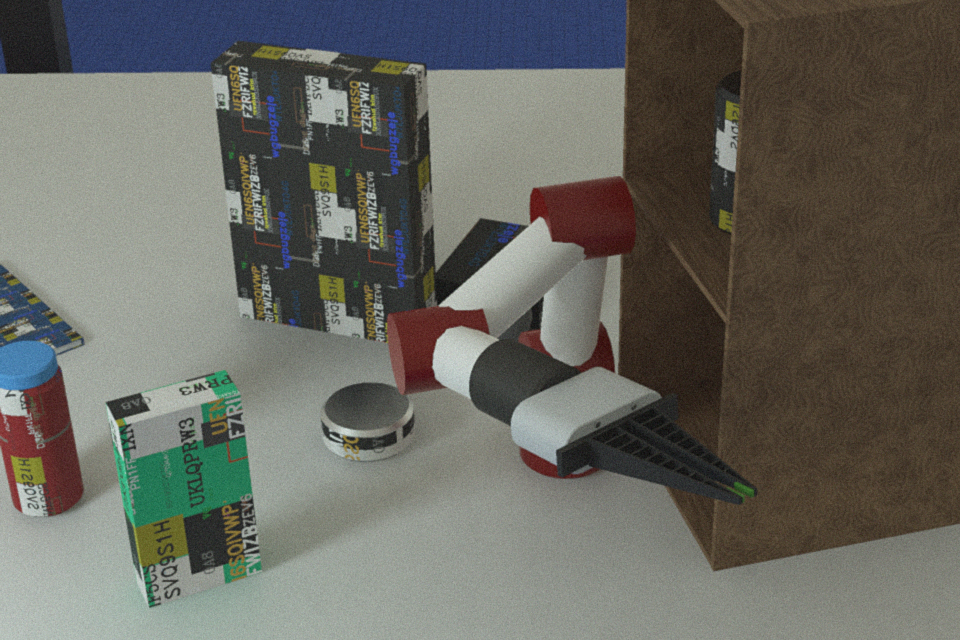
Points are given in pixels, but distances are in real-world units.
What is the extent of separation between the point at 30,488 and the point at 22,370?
11.4 cm

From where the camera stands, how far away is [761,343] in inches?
49.67

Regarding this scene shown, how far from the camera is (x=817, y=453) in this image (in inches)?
52.48

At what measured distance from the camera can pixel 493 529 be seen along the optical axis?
1.424 metres

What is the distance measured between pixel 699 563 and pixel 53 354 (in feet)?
1.852

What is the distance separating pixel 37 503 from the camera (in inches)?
56.58

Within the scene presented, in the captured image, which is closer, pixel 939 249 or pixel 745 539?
pixel 939 249

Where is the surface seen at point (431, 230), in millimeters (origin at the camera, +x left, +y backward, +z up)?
(48, -1651, 88)

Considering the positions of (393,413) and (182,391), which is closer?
(182,391)

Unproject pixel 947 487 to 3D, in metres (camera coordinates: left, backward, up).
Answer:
(-0.388, -1.389, -0.139)

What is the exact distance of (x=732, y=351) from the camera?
1.258 metres

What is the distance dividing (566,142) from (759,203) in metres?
0.876

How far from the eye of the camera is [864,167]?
1.203m

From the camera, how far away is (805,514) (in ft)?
4.475

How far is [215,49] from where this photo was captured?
4.772 meters

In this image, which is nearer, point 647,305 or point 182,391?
point 182,391

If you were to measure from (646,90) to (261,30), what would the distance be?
3628 millimetres
